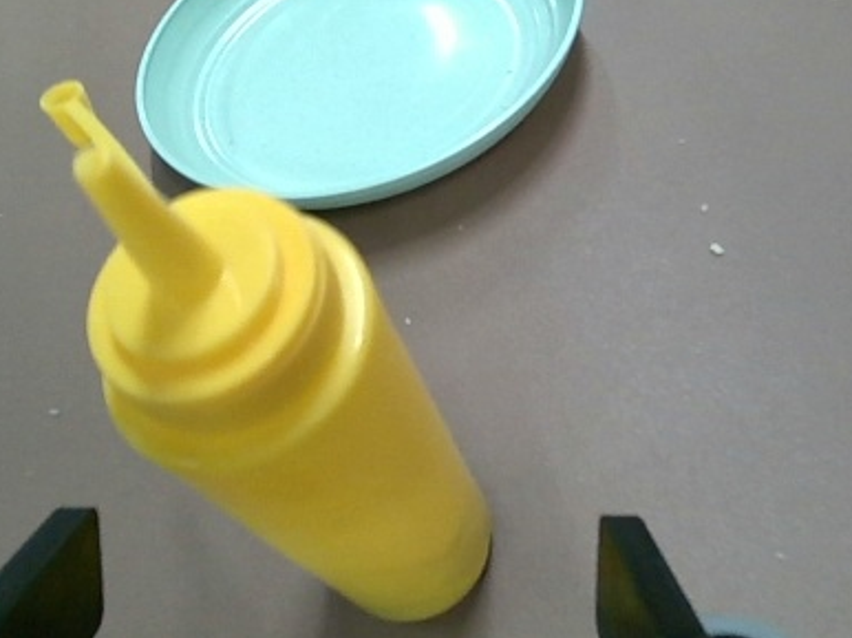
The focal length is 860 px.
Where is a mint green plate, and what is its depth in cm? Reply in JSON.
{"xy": [376, 40], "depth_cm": 39.1}
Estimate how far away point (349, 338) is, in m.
0.134
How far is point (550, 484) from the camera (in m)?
0.251
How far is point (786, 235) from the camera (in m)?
0.284
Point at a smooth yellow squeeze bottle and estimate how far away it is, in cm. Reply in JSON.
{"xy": [259, 371], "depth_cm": 11.9}
